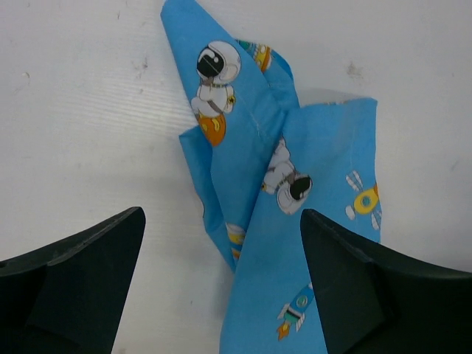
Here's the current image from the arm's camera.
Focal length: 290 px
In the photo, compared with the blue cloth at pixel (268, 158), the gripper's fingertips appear lower.
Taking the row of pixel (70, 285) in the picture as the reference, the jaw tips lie above it.
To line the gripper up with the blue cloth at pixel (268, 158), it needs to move 3.6 cm right.
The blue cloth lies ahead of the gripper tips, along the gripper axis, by 9.3 cm.
